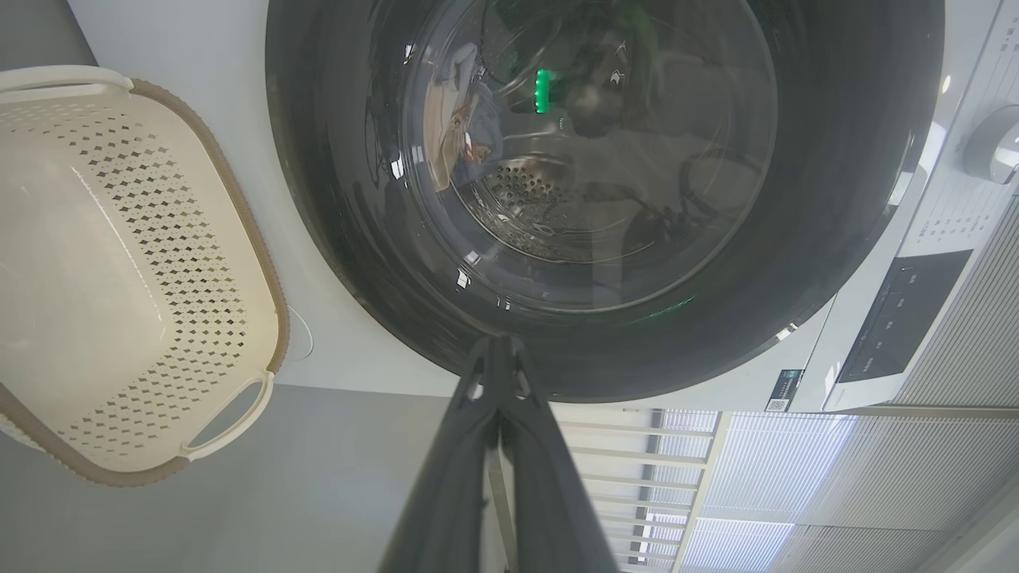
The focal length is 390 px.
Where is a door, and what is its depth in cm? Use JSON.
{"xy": [845, 198], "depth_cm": 25.4}
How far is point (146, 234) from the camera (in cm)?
38.7
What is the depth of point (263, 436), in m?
0.547
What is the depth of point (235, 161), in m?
0.365
